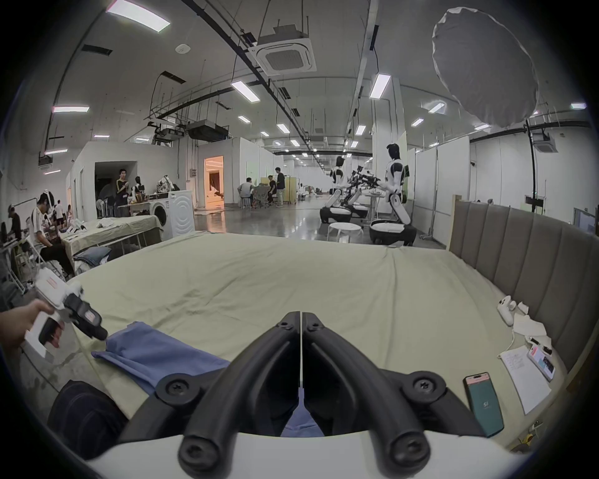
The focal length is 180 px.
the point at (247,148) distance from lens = 7.09 meters
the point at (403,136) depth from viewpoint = 2.87 meters
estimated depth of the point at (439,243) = 2.59 meters
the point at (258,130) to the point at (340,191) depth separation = 3.54 meters
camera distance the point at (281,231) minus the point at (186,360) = 3.35 meters
